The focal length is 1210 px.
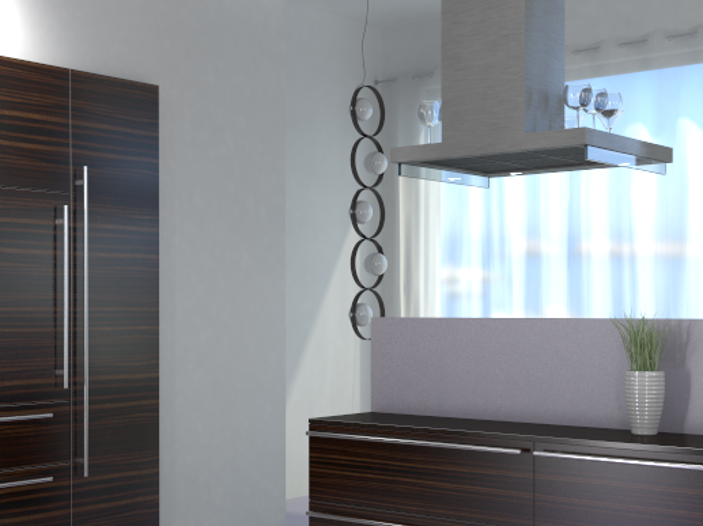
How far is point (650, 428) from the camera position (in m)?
4.75

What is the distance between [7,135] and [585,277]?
4.33 meters

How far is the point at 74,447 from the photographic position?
5.69m

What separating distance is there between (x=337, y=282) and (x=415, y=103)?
1.46 meters

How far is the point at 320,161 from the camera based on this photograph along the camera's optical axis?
8.81 meters

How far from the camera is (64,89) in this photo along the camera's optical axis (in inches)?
225

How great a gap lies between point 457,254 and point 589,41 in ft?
5.67

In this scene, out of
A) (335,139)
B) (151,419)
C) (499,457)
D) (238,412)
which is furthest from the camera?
(335,139)

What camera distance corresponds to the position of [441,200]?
8973mm

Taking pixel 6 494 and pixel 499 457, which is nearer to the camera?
pixel 499 457

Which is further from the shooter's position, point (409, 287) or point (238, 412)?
point (409, 287)

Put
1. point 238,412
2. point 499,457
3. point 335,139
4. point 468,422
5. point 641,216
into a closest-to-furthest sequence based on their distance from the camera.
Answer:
point 499,457 → point 468,422 → point 238,412 → point 641,216 → point 335,139

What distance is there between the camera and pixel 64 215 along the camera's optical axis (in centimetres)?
563

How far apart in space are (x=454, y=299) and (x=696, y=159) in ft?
6.46

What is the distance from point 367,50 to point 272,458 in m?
3.66

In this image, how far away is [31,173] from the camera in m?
5.54

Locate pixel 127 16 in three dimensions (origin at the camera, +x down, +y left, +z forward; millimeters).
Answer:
(-1258, 1146, 6139)

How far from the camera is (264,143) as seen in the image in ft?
22.9

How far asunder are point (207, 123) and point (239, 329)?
1.17 m

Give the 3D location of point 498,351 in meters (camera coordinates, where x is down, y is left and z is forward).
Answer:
(0.39, -0.63, 5.32)

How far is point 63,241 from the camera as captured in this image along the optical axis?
5.68 metres

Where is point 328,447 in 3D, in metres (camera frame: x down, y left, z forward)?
(0.81, 0.10, 5.26)

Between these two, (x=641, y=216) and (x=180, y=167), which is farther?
(x=641, y=216)
